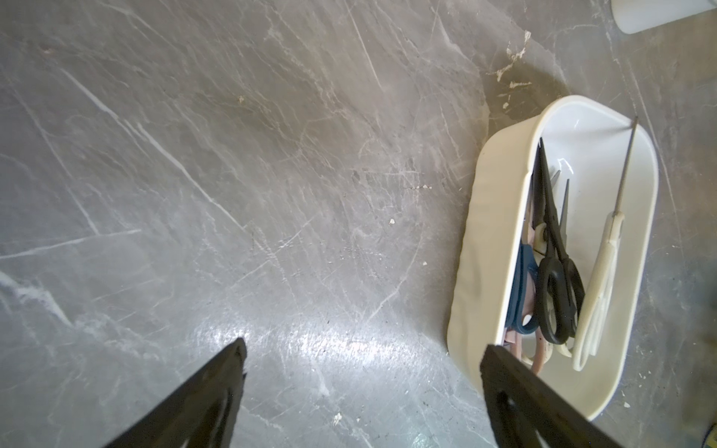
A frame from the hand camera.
Q1. Based on this wrist cam shot, is the black scissors left of where the TCP is now?
(A) No (B) Yes
A1. (A)

Q2. What is the depth value of the black scissors?
(A) 340 mm (B) 232 mm
A2. (B)

